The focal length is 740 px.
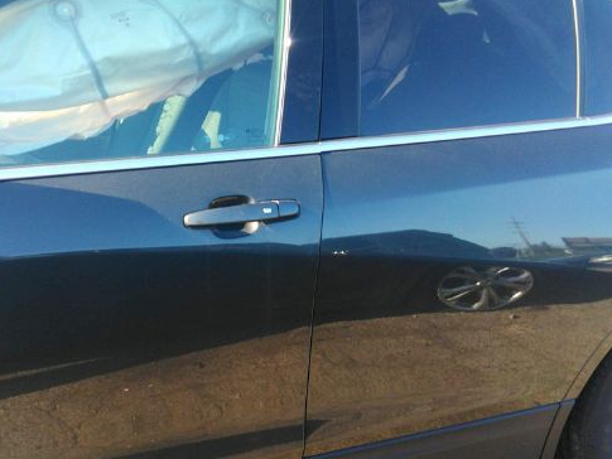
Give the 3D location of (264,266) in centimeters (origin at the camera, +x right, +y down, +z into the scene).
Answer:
(-9, 8, 166)

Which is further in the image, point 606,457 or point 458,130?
point 606,457

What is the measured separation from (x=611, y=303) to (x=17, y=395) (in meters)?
1.56

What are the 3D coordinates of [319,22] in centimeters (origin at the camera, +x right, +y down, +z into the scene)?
(3, -49, 179)

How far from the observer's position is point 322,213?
1.71 meters

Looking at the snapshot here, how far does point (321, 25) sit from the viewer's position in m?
1.79

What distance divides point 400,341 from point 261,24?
33.5 inches

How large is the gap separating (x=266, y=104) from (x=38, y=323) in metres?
0.72

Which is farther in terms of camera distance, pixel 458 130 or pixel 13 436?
pixel 458 130

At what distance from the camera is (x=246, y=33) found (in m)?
1.82

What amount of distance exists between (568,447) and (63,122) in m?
1.80

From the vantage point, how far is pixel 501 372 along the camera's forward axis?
204 centimetres

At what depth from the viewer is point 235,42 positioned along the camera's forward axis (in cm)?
181

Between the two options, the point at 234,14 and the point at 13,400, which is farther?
the point at 234,14

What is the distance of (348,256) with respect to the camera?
172cm

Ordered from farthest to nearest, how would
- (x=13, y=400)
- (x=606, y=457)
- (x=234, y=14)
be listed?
(x=606, y=457)
(x=234, y=14)
(x=13, y=400)

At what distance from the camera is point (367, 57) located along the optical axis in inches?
72.4

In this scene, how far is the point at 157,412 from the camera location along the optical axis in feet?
5.42

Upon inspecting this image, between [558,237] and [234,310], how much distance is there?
2.92ft

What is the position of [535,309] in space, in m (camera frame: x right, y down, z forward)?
(0.61, 0.21, 2.00)

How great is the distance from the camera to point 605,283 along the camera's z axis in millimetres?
2059

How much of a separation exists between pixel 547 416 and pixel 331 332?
2.73ft

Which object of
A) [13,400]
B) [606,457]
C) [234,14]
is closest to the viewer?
[13,400]
